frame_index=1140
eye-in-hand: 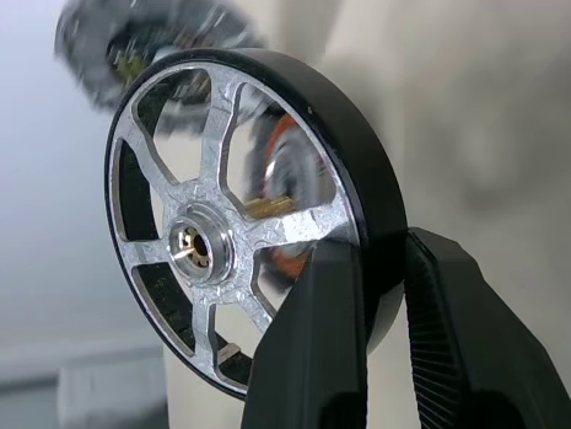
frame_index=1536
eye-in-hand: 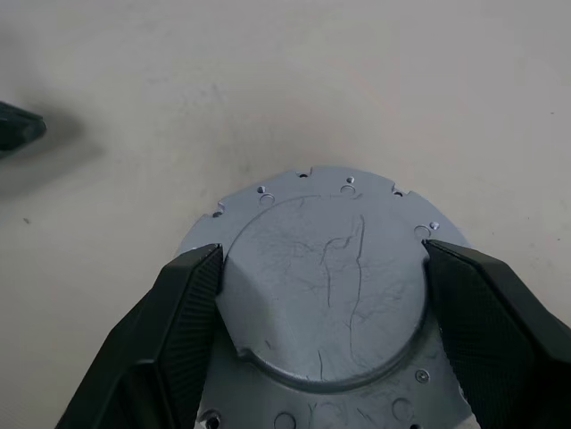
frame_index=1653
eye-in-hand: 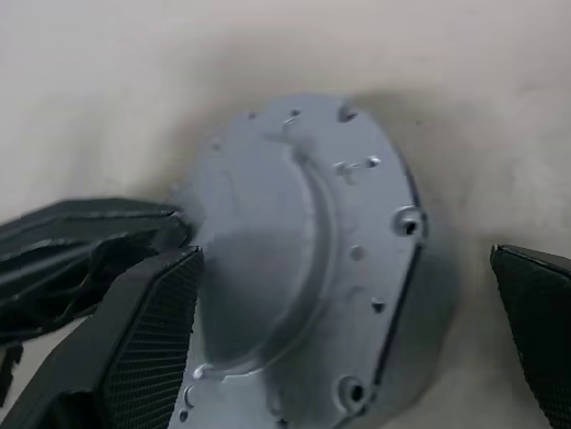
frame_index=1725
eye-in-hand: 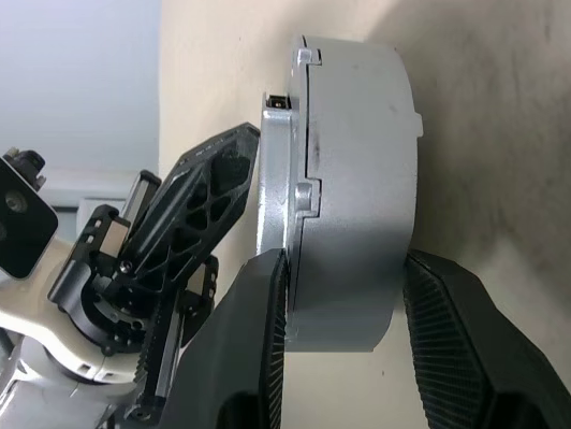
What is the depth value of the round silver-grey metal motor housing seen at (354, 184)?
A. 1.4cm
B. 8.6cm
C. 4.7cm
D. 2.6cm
B. 8.6cm
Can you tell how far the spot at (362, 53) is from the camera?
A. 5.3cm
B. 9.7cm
B. 9.7cm
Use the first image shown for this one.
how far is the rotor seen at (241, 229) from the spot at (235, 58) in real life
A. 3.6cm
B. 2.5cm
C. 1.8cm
A. 3.6cm
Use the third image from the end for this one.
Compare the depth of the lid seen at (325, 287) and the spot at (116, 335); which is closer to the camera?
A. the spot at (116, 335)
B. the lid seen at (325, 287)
A. the spot at (116, 335)
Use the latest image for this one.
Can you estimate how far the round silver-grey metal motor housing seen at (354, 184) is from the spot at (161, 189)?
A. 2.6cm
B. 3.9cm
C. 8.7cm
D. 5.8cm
C. 8.7cm
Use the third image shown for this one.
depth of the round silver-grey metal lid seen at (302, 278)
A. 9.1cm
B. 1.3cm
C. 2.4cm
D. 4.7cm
A. 9.1cm
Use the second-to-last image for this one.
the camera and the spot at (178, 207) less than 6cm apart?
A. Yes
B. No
B. No
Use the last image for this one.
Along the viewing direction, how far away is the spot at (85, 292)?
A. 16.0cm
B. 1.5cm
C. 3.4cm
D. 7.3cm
A. 16.0cm
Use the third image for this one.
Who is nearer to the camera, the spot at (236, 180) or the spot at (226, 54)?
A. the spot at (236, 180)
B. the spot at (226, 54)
A. the spot at (236, 180)
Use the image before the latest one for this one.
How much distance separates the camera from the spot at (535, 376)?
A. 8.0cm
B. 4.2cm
A. 8.0cm
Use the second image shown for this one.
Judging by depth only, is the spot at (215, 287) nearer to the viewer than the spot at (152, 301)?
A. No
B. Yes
A. No
